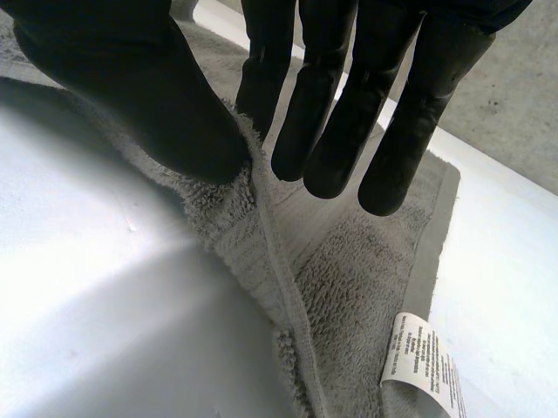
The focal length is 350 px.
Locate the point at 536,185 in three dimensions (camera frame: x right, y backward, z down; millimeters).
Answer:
(429, -559, -35)

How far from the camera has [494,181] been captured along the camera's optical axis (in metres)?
0.49

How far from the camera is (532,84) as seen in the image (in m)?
0.54

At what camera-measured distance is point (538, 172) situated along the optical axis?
22.17 inches

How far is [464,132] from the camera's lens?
611 mm

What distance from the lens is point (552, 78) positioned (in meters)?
0.52

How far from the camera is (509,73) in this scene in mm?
551

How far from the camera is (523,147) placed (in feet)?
1.86

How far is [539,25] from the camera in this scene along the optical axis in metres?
0.52

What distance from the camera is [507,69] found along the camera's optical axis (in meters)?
0.55

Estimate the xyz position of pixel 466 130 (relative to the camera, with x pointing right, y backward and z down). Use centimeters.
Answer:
(33.9, -60.9, -13.6)

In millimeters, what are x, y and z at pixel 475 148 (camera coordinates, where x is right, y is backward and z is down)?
(354, -604, -102)
